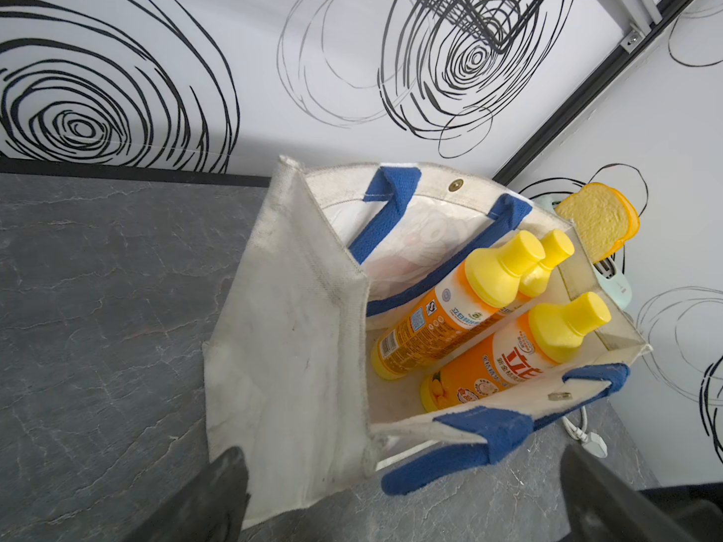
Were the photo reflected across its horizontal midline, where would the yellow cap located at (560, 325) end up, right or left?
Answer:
right
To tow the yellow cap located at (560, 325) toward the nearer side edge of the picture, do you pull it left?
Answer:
no
